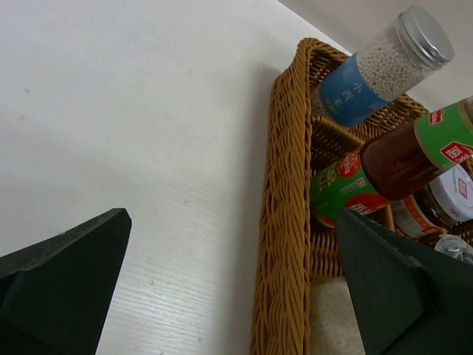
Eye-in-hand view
**What distance along the pointing axis separates the jaws from the silver-lidded jar at (412,47) in millimeters? Number only.**
181

**how much to nudge the hand left or right for the silver-lidded jar at (412,47)
[millimeters] Number only. Use signs: + is right.**
144

